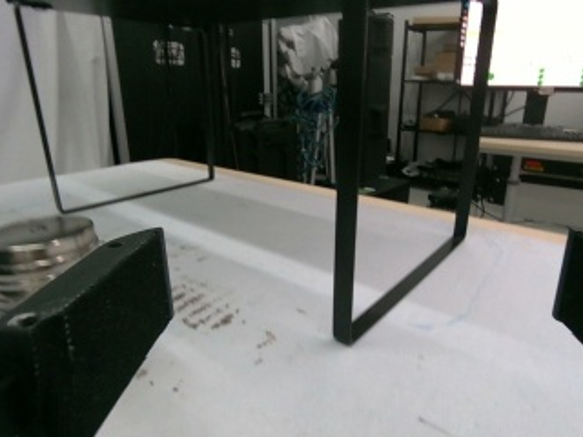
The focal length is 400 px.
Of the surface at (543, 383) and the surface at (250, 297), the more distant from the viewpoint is the surface at (250, 297).
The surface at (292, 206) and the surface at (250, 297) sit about 20.2 cm from each other.
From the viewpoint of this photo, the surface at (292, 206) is 45.9 cm away.
